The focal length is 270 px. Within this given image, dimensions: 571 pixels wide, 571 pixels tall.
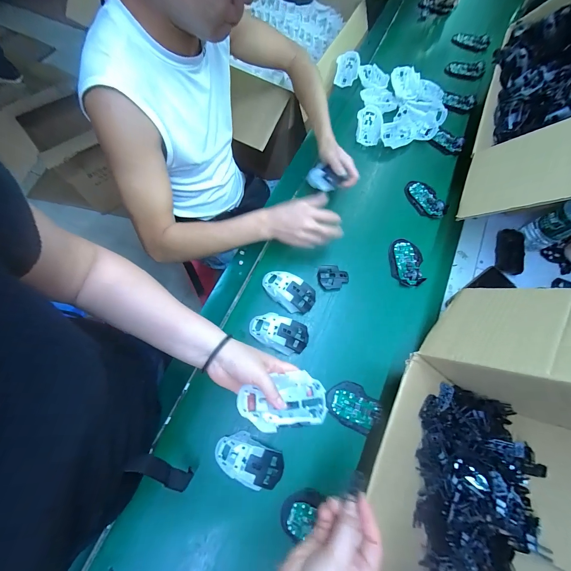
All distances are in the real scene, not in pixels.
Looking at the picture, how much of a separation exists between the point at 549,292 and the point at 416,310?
0.216 metres

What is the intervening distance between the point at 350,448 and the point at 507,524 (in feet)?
0.724

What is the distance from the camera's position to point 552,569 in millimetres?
346

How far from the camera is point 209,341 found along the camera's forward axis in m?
0.337

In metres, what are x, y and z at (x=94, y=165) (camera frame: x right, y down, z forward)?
(-0.892, -0.563, 1.252)

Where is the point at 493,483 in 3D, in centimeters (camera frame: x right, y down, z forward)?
(30.3, 28.9, 39.0)

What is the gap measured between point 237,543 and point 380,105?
102.7cm

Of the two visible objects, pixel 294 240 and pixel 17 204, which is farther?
pixel 294 240

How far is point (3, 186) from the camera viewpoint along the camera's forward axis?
0.221m

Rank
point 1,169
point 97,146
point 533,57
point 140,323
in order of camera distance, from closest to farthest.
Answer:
1. point 1,169
2. point 140,323
3. point 533,57
4. point 97,146

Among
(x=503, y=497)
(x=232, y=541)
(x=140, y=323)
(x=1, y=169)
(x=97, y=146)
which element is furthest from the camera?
(x=97, y=146)

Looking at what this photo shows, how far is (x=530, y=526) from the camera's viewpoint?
0.365 m

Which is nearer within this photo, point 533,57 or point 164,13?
point 164,13

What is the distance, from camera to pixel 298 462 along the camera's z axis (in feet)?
1.560

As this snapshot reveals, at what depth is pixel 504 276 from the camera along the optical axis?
60.3 cm

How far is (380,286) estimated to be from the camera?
0.590 metres

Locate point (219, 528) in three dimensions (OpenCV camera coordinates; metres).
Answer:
(-0.108, 0.401, 0.441)

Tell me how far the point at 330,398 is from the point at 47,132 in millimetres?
1688

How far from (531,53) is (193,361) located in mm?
994

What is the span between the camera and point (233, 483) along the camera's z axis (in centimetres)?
47.0

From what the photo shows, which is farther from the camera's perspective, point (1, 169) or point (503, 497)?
point (503, 497)

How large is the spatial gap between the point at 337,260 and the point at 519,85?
639 mm

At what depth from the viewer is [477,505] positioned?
384 mm
